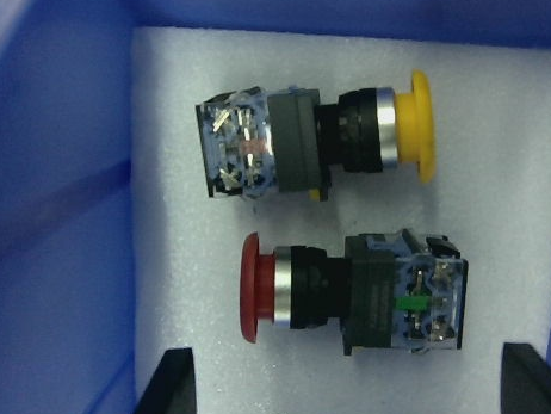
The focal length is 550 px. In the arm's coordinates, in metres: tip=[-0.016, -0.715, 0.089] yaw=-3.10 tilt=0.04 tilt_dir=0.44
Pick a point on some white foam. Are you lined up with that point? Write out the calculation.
White foam: at (508, 104)
Spot straight below the gripper: (341, 316)
Error right in the picture: about 0.064 m
Error up in the picture: about 0.072 m
Picture right, in the arm's axes = (cos(yaw), sin(yaw)) = (cos(-3.10), sin(-3.10)) = (-0.999, -0.042)
Picture up, in the arm's axes = (-sin(yaw), cos(yaw)) = (0.042, -0.999)
Move = error right * picture right + error up * picture up = 0.064 * (-0.999, -0.042) + 0.072 * (0.042, -0.999) = (-0.061, -0.075) m
Target = tip + move = (-0.016, -0.715) + (-0.061, -0.075) = (-0.077, -0.790) m
Length of the move = sqrt((-0.061)^2 + (-0.075)^2) = 0.097 m
Lined up (within 0.02 m)? 0.097 >= 0.02, so no
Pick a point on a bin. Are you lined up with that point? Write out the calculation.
Bin: at (26, 261)
Spot straight below the gripper: (341, 316)
Error right in the picture: about -0.089 m
Error up in the picture: about 0.033 m
Picture right, in the arm's axes = (cos(yaw), sin(yaw)) = (cos(-3.10), sin(-3.10)) = (-0.999, -0.042)
Picture up, in the arm's axes = (-sin(yaw), cos(yaw)) = (0.042, -0.999)
Move = error right * picture right + error up * picture up = -0.089 * (-0.999, -0.042) + 0.033 * (0.042, -0.999) = (0.090, -0.029) m
Target = tip + move = (-0.016, -0.715) + (0.090, -0.029) = (0.074, -0.744) m
Length of the move = sqrt(0.090^2 + (-0.029)^2) = 0.095 m
Lined up (within 0.02 m)? 0.095 >= 0.02, so no
